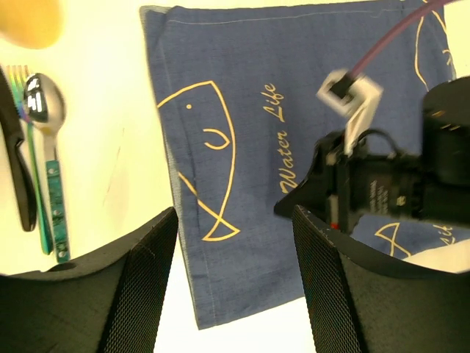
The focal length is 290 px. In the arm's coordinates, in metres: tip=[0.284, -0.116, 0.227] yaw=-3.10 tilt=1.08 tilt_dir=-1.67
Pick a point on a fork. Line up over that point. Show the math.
Fork: pixel (16, 73)
Going straight down, the gripper lands at: (191, 224)
Error right in the image ≈ -0.207 m
Error up in the image ≈ 0.172 m
Image right, in the arm's axes = (cos(yaw), sin(yaw)) = (cos(-3.10), sin(-3.10)) = (-0.999, -0.042)
Image up, in the arm's axes = (-sin(yaw), cos(yaw)) = (0.042, -0.999)
Move = error right * image right + error up * image up = -0.207 * (-0.999, -0.042) + 0.172 * (0.042, -0.999) = (0.214, -0.163) m
New position = tip + move = (0.284, -0.116) + (0.214, -0.163) = (0.498, -0.279) m
Distance to move = sqrt(0.214^2 + (-0.163)^2) = 0.269 m
Lined up already (within 0.02 m)? 0.269 >= 0.02, so no
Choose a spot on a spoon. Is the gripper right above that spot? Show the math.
Spoon: pixel (44, 110)
Going straight down, the gripper lands at: (191, 224)
Error right in the image ≈ -0.168 m
Error up in the image ≈ 0.123 m
Image right, in the arm's axes = (cos(yaw), sin(yaw)) = (cos(-3.10), sin(-3.10)) = (-0.999, -0.042)
Image up, in the arm's axes = (-sin(yaw), cos(yaw)) = (0.042, -0.999)
Move = error right * image right + error up * image up = -0.168 * (-0.999, -0.042) + 0.123 * (0.042, -0.999) = (0.173, -0.116) m
New position = tip + move = (0.284, -0.116) + (0.173, -0.116) = (0.457, -0.232) m
Distance to move = sqrt(0.173^2 + (-0.116)^2) = 0.208 m
Lined up (within 0.02 m)? 0.208 >= 0.02, so no
